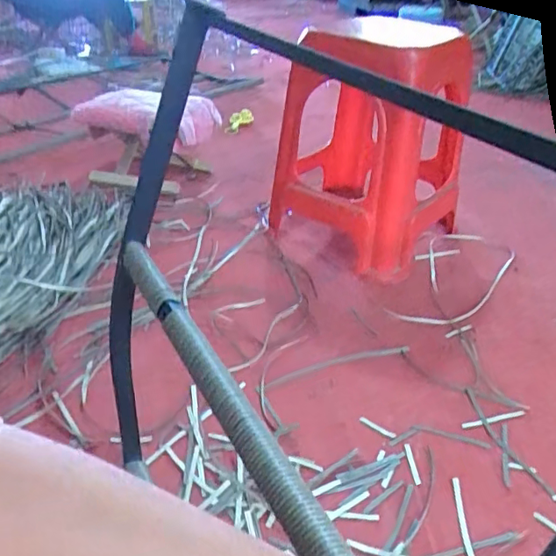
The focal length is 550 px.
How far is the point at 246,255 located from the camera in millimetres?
1301

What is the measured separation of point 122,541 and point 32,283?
3.293 ft

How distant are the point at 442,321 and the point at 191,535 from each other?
0.994 meters

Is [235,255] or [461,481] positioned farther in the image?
[235,255]

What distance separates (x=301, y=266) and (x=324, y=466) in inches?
20.83

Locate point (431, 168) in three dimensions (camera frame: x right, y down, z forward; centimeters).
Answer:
(40.2, -28.7, 145.5)

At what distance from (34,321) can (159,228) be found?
396 mm

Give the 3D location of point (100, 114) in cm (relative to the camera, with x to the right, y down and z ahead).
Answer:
(-48.3, -44.5, 151.0)

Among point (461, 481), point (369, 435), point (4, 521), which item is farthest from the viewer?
point (369, 435)

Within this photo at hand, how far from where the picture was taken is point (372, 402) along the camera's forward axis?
95.7cm

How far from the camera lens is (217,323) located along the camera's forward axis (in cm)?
109.9

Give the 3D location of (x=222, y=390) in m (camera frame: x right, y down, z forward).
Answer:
(-0.045, 0.092, 0.451)

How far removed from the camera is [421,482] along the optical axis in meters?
0.814

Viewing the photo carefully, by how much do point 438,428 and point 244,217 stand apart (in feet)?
2.485

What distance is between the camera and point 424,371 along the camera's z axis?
101.9cm

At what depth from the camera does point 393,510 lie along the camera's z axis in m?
0.785

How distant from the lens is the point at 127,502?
0.710ft

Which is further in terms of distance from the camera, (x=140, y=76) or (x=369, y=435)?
(x=140, y=76)

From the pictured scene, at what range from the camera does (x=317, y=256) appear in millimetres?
1288

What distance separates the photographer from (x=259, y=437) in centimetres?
41.0

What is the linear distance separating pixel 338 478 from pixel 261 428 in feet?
1.491

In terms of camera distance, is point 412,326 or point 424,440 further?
point 412,326

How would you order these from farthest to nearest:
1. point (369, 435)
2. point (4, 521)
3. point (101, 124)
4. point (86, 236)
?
point (101, 124) > point (86, 236) > point (369, 435) > point (4, 521)
